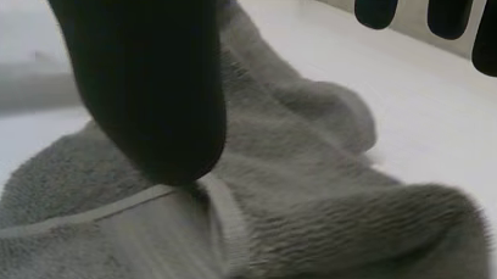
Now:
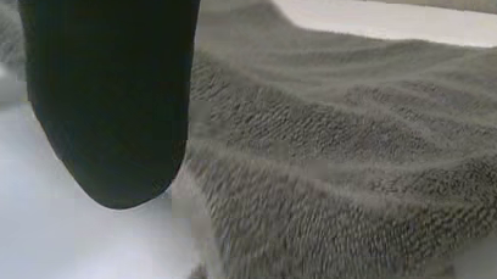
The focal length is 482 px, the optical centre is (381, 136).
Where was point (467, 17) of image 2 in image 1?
out of view
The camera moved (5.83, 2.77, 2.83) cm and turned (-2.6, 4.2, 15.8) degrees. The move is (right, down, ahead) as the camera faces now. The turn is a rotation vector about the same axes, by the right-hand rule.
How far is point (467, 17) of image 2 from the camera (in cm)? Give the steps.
Same point in image 1: out of view, so can't triangulate
Depth: about 67.6 cm
